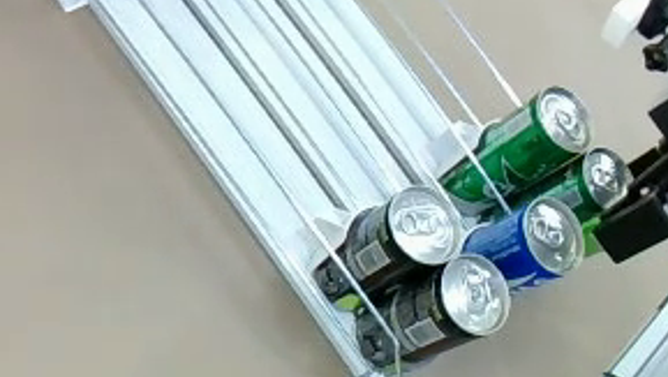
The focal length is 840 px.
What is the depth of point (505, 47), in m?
0.740
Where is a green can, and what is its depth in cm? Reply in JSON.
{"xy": [528, 144], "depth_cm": 55.2}
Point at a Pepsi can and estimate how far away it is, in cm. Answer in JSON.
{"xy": [532, 244], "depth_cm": 50.2}
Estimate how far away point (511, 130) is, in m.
0.566
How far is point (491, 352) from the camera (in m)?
0.643
